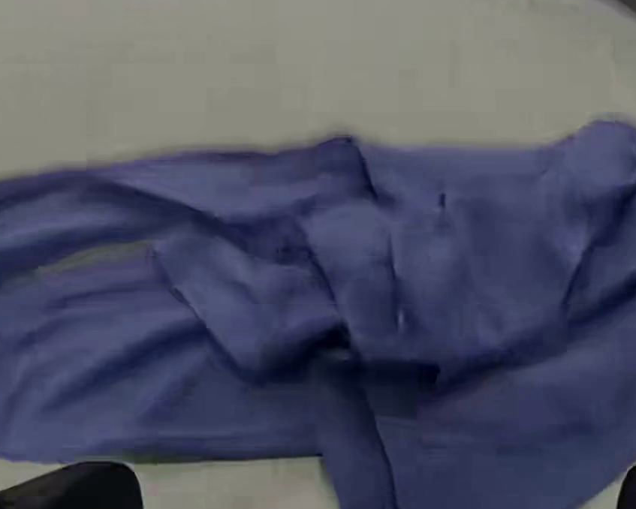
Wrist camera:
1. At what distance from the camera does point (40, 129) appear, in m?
roughly 0.281 m
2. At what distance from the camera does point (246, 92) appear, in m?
roughly 0.311 m
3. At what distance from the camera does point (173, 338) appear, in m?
roughly 0.174 m
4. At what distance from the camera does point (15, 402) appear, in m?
roughly 0.148 m
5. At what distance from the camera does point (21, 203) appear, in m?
roughly 0.223 m
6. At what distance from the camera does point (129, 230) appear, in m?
roughly 0.215 m
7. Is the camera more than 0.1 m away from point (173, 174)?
yes
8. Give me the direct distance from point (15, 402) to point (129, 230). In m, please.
roughly 0.105 m
